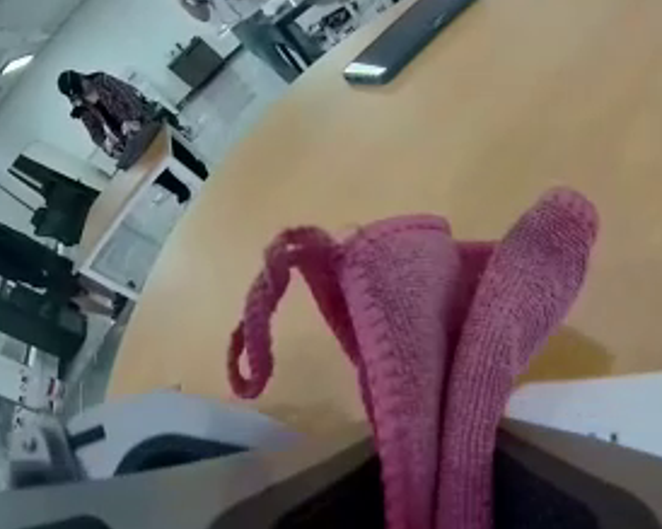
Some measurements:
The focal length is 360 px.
Distance of the phone @ 409,27 from the lens in meters? -> 0.349 m
Distance of the point at 366,32 from the lens in meters? -> 0.439 m
Distance of the point at 619,196 from the lens in meters? -> 0.136 m
Distance of the point at 163,167 from the lens in meters? -> 2.154 m
Distance of the point at 368,112 from the lens in meters? -> 0.320 m
Distance of the point at 158,68 from the lens in meters? -> 5.342 m
Going by depth from the camera, is the point at 163,274 the nearer one relative to the point at 445,42? -> no
